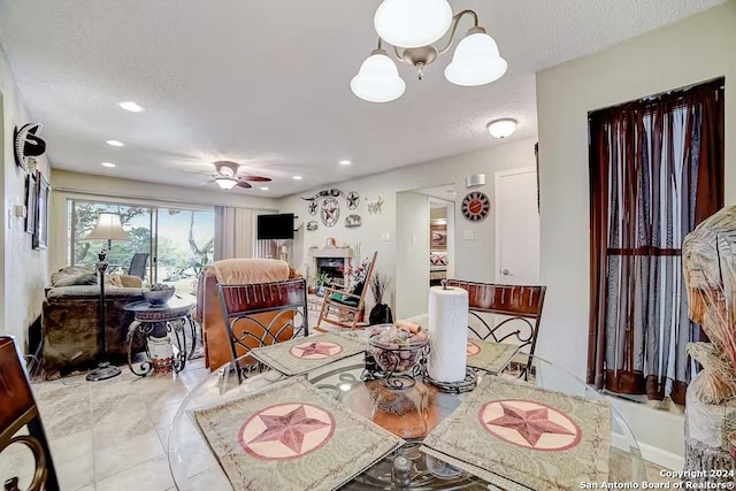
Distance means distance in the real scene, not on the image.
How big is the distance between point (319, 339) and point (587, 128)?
201cm

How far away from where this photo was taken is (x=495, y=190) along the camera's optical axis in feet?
12.1

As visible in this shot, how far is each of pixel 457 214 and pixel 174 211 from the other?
5.41 meters

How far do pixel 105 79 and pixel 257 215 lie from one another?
506 cm

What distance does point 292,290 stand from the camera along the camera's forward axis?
5.95 ft

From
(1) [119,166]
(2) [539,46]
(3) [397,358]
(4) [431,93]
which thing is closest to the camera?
(3) [397,358]

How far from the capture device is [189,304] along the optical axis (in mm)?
3068

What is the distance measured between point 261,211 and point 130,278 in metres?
3.39

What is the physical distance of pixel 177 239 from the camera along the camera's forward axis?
6.39 m

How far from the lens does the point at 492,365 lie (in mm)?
1266

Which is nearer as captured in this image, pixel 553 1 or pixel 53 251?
pixel 553 1

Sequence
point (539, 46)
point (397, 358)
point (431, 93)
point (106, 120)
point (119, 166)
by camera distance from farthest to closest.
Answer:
point (119, 166), point (106, 120), point (431, 93), point (539, 46), point (397, 358)

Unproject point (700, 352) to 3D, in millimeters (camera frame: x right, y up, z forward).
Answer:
(700, -225, 678)

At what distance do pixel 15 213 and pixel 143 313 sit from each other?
1112 mm

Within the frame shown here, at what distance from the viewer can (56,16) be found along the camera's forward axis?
1.62 metres

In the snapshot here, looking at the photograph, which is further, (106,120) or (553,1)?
(106,120)

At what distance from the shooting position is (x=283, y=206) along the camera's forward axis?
7391 millimetres

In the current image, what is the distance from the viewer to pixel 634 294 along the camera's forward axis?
5.96 feet

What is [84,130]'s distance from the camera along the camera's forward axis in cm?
325

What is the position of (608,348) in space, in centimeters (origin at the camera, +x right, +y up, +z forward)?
(142, -61, 190)

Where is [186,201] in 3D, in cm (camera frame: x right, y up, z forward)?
(-353, 85, 629)

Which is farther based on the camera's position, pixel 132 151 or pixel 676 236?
pixel 132 151

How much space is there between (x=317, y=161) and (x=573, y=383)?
12.7 feet
